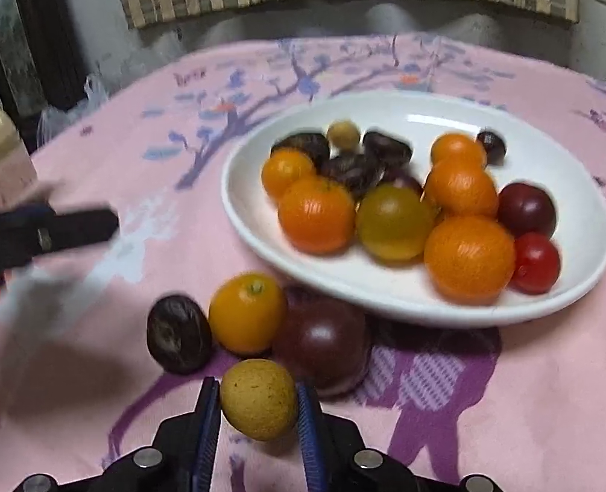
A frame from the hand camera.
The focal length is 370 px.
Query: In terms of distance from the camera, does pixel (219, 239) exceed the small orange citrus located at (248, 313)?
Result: Yes.
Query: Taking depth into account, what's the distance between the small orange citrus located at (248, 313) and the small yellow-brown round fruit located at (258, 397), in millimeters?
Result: My estimate is 48 millimeters.
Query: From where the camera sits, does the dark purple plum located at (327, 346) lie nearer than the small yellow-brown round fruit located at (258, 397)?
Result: No.
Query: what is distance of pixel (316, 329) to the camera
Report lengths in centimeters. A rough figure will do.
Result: It's roughly 14 centimeters from the lens.
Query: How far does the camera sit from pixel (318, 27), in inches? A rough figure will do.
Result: About 40 inches.
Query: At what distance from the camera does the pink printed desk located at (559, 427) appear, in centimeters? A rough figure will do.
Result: I'd say 12 centimeters.
